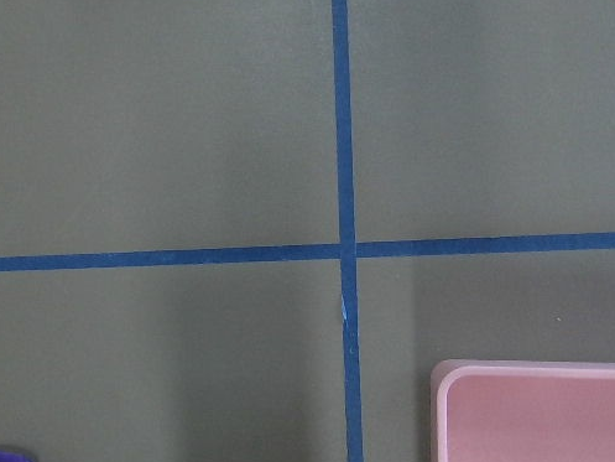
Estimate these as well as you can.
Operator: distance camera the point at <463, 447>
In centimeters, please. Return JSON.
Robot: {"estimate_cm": 35.1}
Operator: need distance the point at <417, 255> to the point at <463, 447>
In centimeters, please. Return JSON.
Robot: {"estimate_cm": 12.1}
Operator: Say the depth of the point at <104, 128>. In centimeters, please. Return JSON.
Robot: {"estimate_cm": 39.7}
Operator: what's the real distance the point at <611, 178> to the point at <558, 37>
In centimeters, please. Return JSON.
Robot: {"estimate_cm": 9.6}
